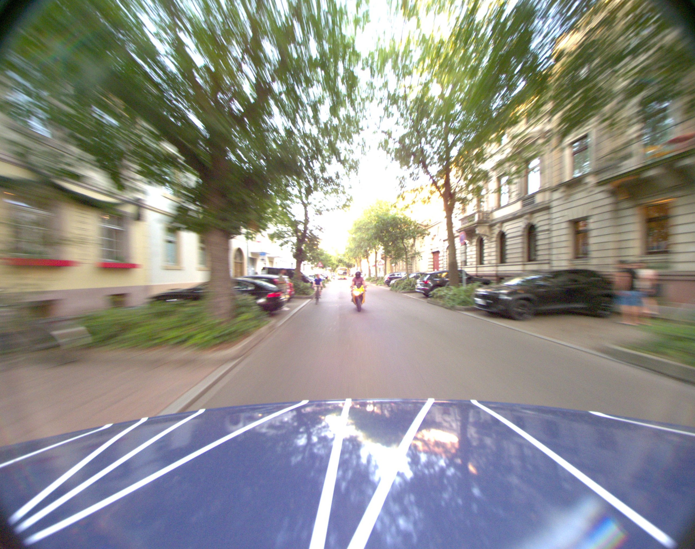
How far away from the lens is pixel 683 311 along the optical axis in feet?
25.9

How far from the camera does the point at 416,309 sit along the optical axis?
1131 centimetres

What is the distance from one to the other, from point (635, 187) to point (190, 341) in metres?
15.2

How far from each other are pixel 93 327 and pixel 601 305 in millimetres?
13426

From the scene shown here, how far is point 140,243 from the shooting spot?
10482 mm

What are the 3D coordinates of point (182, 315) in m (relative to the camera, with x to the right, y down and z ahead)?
(-3.99, 0.91, 5.86)

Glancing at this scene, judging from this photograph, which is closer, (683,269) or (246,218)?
(246,218)

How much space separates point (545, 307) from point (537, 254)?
858cm

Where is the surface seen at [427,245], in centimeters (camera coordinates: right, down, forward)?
(983, -399, 3059)

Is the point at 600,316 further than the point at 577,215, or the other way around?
the point at 577,215

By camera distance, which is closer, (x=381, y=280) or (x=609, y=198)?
(x=609, y=198)

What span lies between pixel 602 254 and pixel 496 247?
7247 millimetres

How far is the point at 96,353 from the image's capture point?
443cm

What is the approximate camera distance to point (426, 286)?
47.1 ft

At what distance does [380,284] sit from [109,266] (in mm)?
24849

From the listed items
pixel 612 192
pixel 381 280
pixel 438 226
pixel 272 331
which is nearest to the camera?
pixel 272 331

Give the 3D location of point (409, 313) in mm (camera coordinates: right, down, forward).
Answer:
(2541, 1508, 10236)

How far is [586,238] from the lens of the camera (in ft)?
36.9

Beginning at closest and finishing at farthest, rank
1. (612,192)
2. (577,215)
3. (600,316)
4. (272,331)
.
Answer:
(272,331)
(600,316)
(612,192)
(577,215)

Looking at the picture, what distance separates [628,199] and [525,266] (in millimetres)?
6061

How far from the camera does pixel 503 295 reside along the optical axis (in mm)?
7658

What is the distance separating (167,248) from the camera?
12575mm

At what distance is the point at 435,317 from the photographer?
30.1 feet
